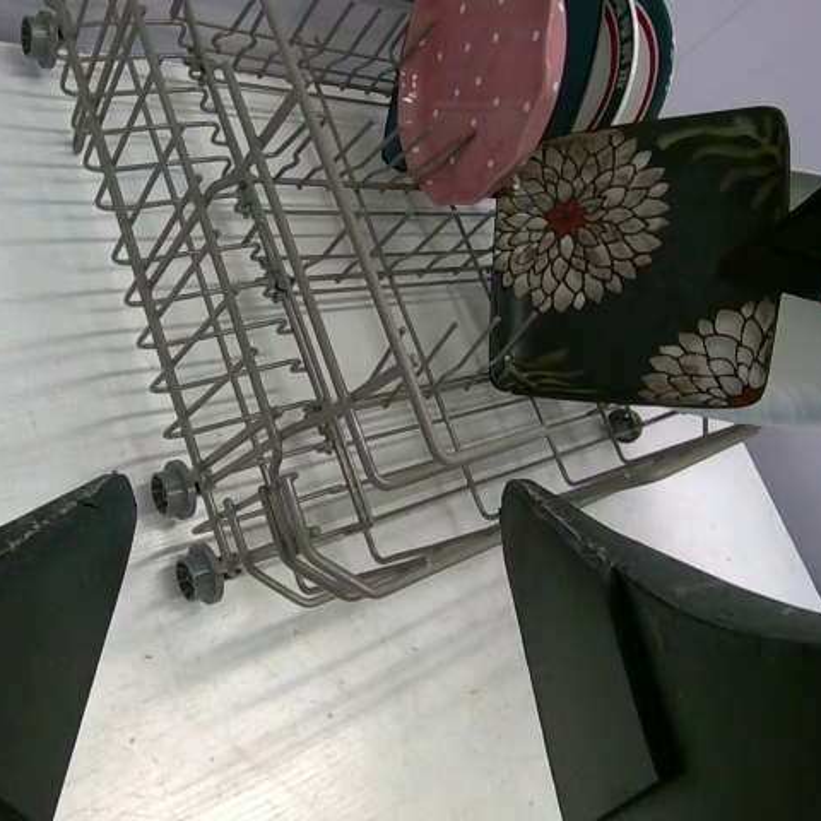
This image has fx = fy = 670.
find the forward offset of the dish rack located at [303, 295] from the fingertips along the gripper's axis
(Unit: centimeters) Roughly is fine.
13
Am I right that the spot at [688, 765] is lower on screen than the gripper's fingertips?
yes
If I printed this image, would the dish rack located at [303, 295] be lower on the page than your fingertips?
no
